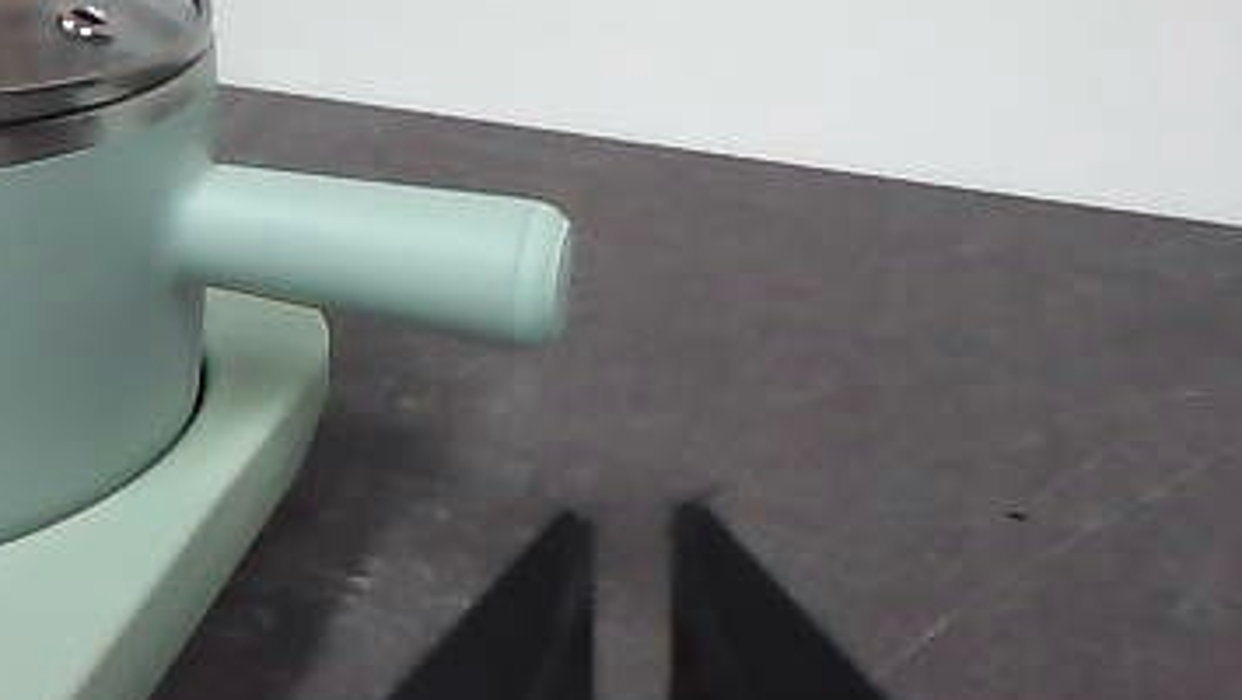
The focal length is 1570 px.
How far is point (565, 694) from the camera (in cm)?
9.7
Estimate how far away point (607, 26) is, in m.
0.746
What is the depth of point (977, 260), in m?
0.659
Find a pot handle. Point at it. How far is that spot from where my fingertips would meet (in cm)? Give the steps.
Where the fingertips would meet: pixel (639, 563), depth ≈ 12.3 cm
Pot handle: pixel (463, 260), depth ≈ 32.0 cm
Forward = object depth - fingertip depth = 32.0 - 12.3 = 19.7 cm
Right of the fingertips ≈ -3.4 cm
Down from the fingertips ≈ -1.4 cm
Straight-line distance = √(forward² + right² + down²) = √(19.7² + (-3.4)² + (-1.4)²) = 20.0 cm
